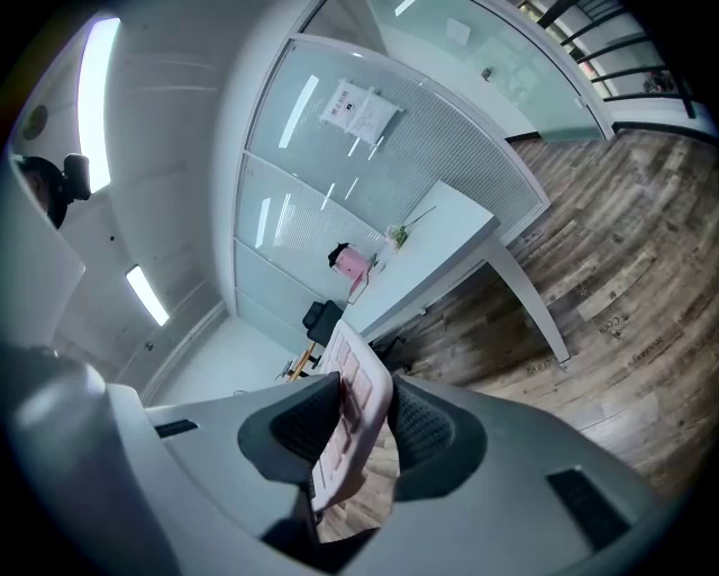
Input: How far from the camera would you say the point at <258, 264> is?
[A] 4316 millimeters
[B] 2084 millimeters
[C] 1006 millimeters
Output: B
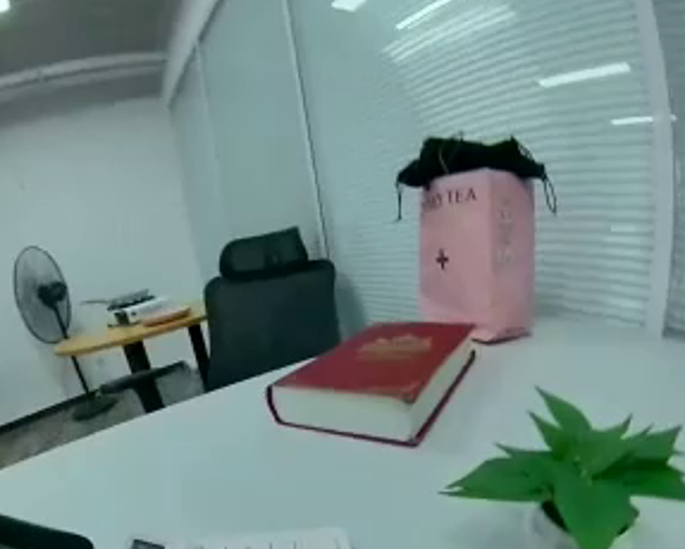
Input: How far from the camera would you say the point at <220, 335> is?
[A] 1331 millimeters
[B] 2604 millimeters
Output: A
